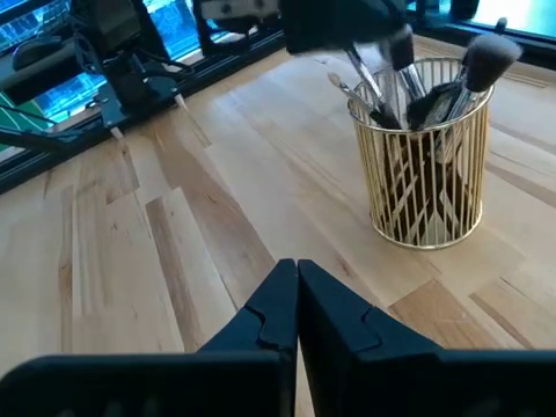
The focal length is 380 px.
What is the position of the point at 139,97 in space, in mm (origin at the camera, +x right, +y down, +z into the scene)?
(-213, -170, 568)

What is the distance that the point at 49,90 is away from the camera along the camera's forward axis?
0.841 m

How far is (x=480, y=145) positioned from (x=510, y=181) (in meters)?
0.080

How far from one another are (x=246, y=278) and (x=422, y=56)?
0.350 meters

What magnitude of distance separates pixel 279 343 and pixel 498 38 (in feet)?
0.670

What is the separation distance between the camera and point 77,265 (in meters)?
0.368

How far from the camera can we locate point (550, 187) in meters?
0.270

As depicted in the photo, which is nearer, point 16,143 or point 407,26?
point 407,26

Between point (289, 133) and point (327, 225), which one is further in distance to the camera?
point (289, 133)

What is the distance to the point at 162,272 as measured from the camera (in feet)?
1.066

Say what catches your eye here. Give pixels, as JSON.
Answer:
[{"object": "gold wire cage cup", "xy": [423, 172]}]

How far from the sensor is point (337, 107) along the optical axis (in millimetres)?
430

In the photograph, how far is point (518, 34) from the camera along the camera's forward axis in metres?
0.391

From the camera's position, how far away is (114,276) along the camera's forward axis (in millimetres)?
340

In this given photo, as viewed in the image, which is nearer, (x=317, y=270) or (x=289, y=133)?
(x=317, y=270)

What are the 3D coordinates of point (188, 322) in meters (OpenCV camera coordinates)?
(-0.068, 0.086, 0.280)

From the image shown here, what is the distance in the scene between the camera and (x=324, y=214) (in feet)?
1.038

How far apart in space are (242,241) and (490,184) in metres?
0.199
